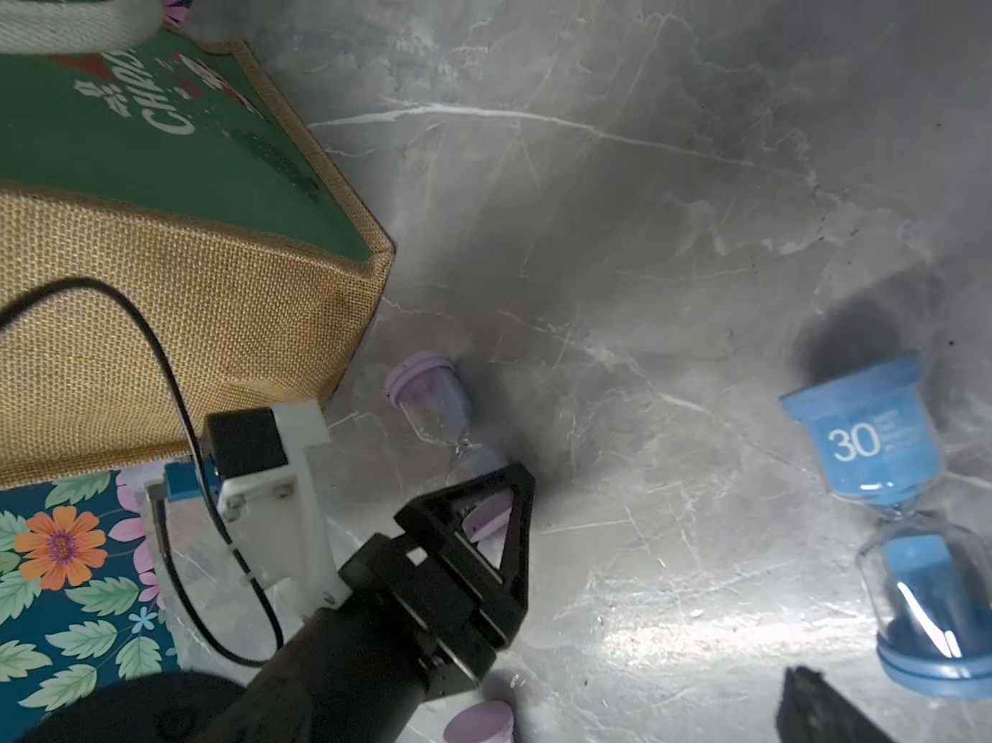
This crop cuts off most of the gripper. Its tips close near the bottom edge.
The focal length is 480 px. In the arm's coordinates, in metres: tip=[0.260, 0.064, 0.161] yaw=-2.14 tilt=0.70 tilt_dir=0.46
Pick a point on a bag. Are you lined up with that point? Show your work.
Bag: at (76, 300)
Spot straight below the gripper: (732, 505)
Error right in the picture ≈ -0.254 m
Error up in the picture ≈ 0.086 m
Picture right, in the arm's axes = (cos(yaw), sin(yaw)) = (cos(-2.14), sin(-2.14)) = (-0.539, -0.842)
Picture up, in the arm's axes = (-sin(yaw), cos(yaw)) = (0.842, -0.539)
Move = error right * picture right + error up * picture up = -0.254 * (-0.539, -0.842) + 0.086 * (0.842, -0.539) = (0.209, 0.168) m
Goal = tip + move = (0.260, 0.064) + (0.209, 0.168) = (0.469, 0.232) m
Distance to move = sqrt(0.209^2 + 0.168^2) = 0.268 m
Lined up (within 0.02 m)? 0.268 >= 0.02, so no
